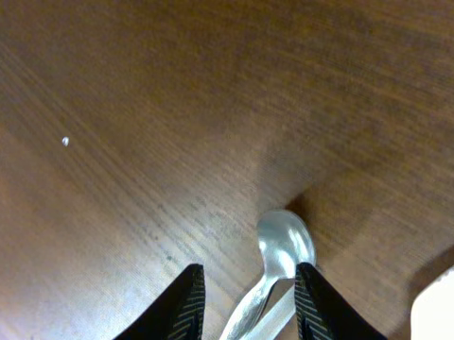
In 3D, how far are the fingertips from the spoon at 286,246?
roughly 32 mm

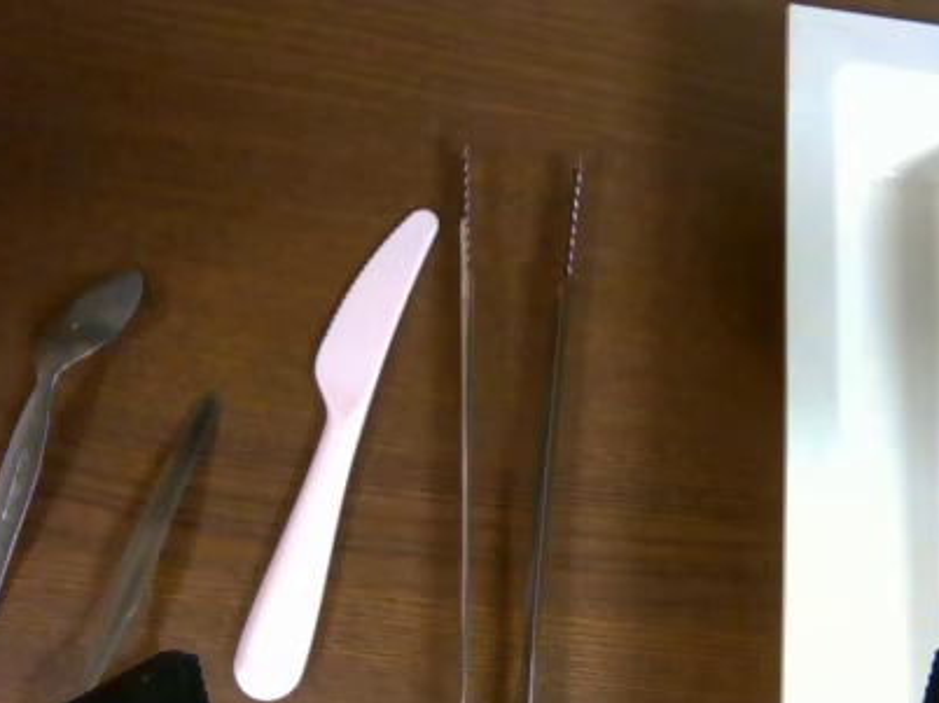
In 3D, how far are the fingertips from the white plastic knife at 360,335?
roughly 193 mm

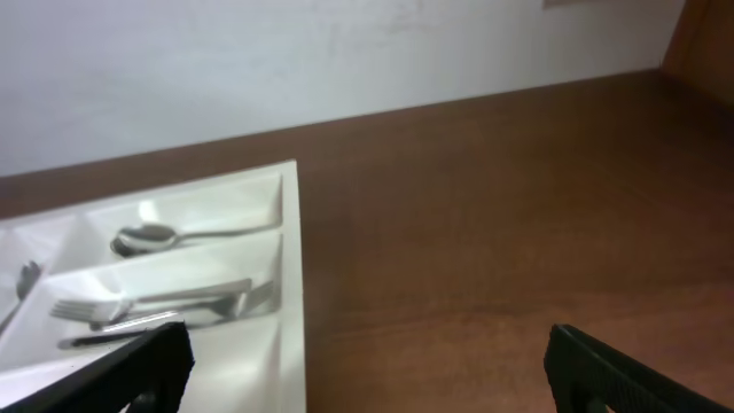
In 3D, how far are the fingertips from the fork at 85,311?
roughly 409 mm

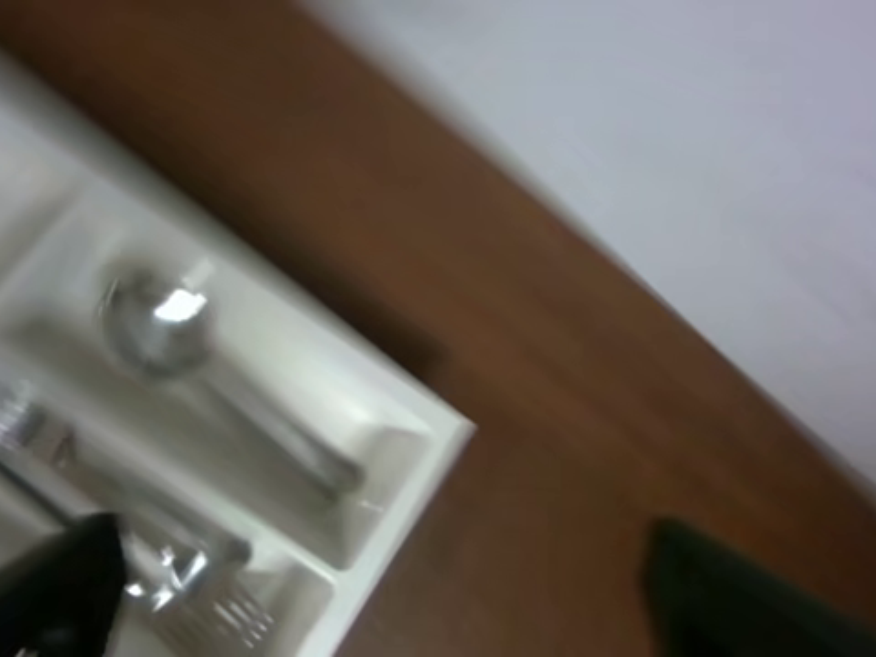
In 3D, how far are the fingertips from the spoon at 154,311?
roughly 313 mm

